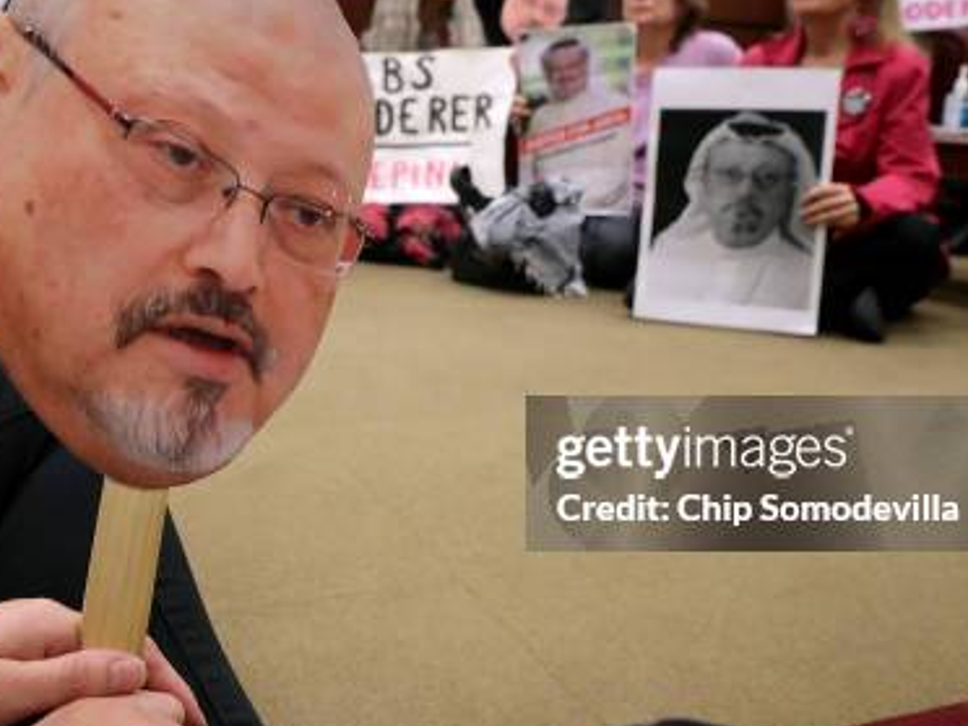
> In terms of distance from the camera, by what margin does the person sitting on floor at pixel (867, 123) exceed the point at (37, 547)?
141.5 cm
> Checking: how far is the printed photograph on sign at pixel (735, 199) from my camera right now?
233.2 cm
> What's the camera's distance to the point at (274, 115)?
70.9 cm
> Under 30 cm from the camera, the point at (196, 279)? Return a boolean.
False
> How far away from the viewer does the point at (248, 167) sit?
71.1 cm
